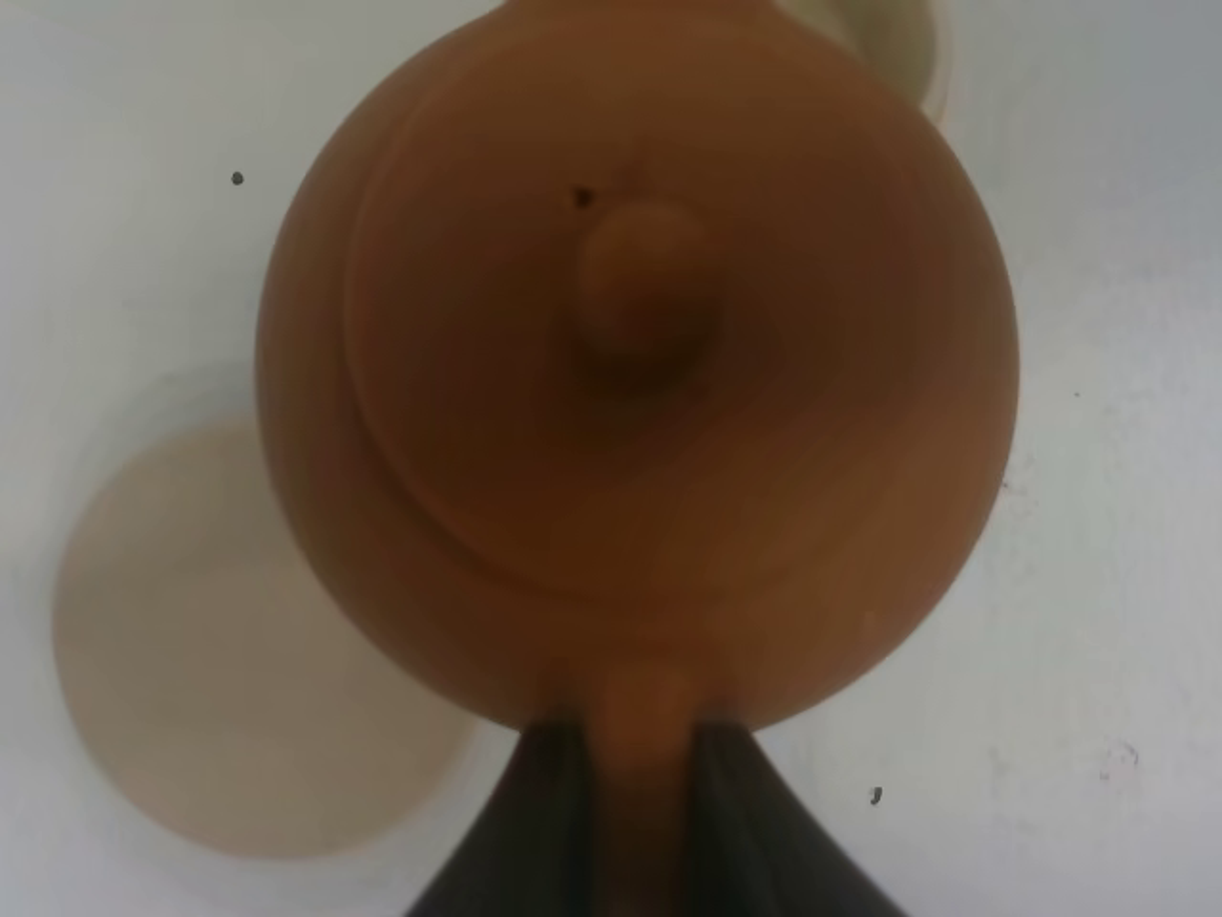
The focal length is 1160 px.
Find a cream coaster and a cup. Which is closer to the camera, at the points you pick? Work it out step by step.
Cream coaster: at (231, 652), depth ≈ 28.4 cm
Cup: at (888, 29), depth ≈ 24.9 cm
Depths: 24.9 < 28.4
Closer to the camera: cup
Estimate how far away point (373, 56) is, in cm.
25.5
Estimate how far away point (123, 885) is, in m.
0.298
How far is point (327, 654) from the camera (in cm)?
28.2
